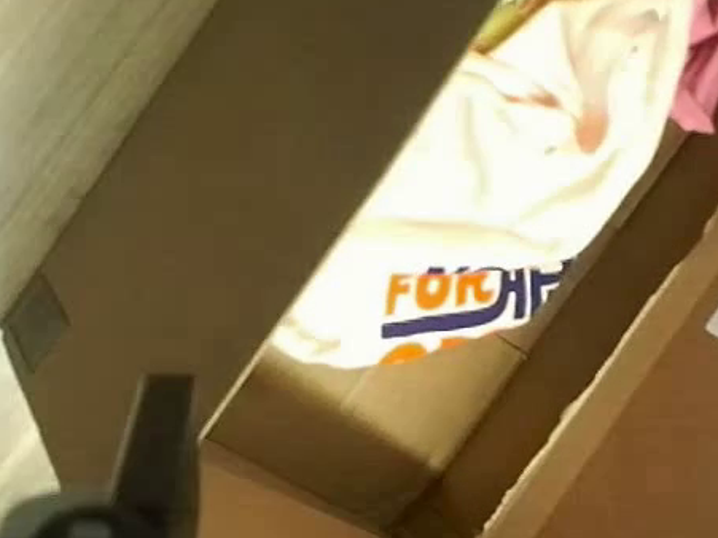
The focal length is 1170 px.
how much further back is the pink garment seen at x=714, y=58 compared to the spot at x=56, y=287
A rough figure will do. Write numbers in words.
thirteen centimetres
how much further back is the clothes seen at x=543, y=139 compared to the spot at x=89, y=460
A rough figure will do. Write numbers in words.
twenty-two centimetres
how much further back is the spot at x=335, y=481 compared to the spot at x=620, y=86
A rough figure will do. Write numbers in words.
fourteen centimetres
